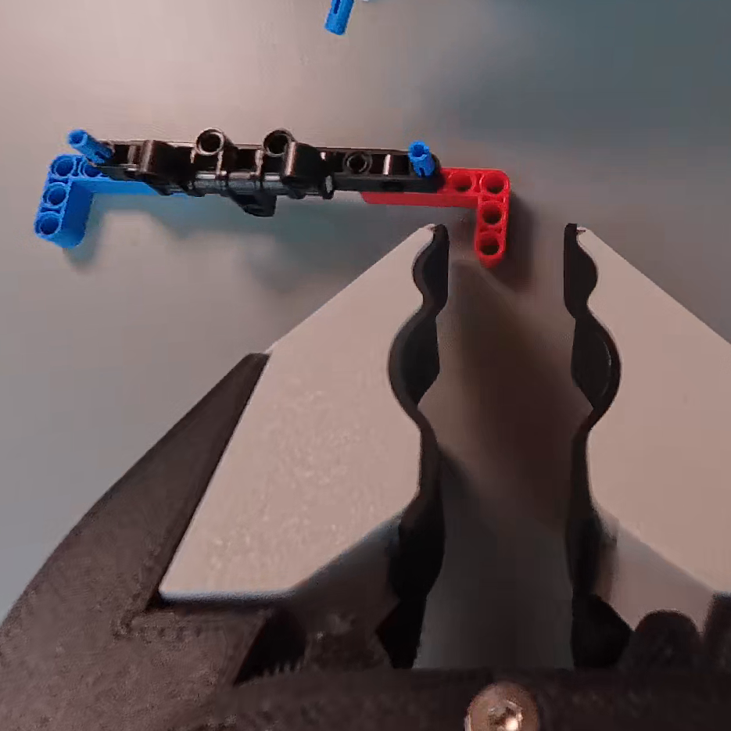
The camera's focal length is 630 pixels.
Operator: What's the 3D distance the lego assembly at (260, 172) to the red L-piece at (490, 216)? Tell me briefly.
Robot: Looks like 55 millimeters.
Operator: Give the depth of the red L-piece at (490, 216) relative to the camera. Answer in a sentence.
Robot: The depth is 151 millimeters.
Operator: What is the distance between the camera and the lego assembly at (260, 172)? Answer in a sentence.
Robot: It's 148 millimeters away.
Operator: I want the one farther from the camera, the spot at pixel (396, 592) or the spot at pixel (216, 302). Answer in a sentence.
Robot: The spot at pixel (216, 302) is further.
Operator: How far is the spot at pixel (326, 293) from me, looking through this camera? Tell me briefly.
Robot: About 164 millimeters from the camera.
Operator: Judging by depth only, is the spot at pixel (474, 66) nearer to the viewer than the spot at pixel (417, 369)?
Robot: No.
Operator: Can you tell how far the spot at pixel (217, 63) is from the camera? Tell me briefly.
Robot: About 183 millimeters from the camera.
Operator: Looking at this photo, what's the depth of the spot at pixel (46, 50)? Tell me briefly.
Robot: Somewhere near 199 millimeters.
